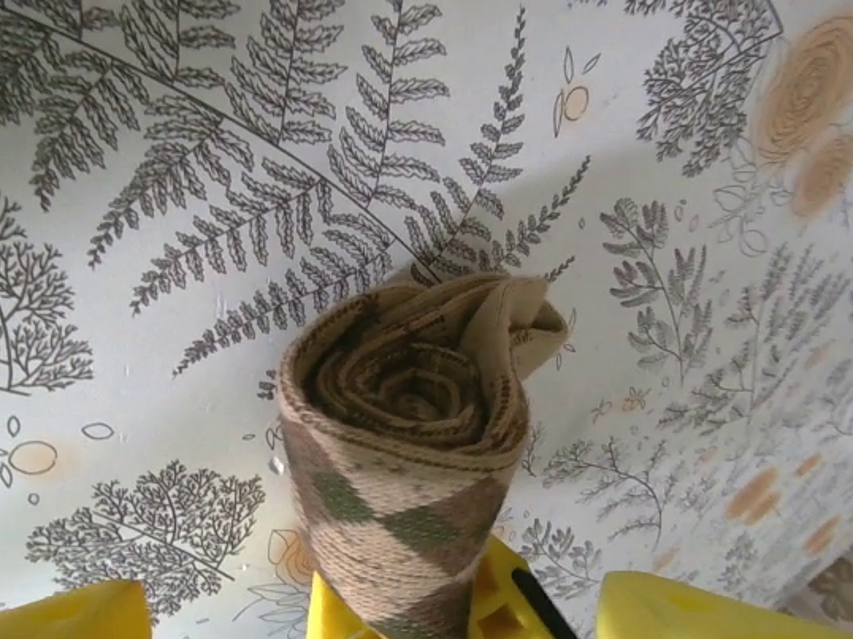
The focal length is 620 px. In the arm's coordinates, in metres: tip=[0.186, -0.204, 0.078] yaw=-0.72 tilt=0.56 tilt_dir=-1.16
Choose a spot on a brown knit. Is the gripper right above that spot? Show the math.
Brown knit: at (405, 411)
Spot straight below the gripper: (224, 372)
Offset right in the picture ≈ 0.027 m
Offset up in the picture ≈ 0.001 m
Picture right, in the arm's axes = (cos(yaw), sin(yaw)) = (cos(-0.72), sin(-0.72)) = (0.752, -0.659)
Picture up, in the arm's axes = (-sin(yaw), cos(yaw)) = (0.659, 0.752)
Move = offset right · picture right + offset up · picture up = 0.027 · (0.752, -0.659) + 0.001 · (0.659, 0.752) = (0.021, -0.017) m
Goal = tip + move = (0.186, -0.204) + (0.021, -0.017) = (0.207, -0.221) m
Distance to move = √(0.021² + (-0.017)²) = 0.027 m
Lined up (within 0.02 m)? 0.027 ≥ 0.02, so no
